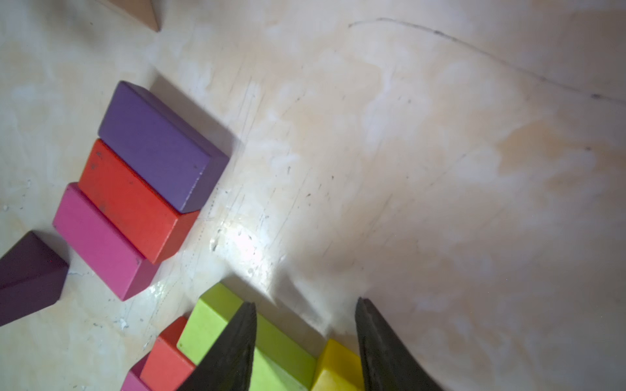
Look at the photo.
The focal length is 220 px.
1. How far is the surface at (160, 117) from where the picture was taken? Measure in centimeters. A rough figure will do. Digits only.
11
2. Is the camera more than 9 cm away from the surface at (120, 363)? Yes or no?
yes
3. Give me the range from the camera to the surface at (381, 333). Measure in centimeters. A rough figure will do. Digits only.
7
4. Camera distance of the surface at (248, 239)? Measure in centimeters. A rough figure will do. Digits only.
12
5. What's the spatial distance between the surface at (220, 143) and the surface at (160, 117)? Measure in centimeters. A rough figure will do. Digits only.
3
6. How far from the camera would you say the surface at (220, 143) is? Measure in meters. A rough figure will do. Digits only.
0.12
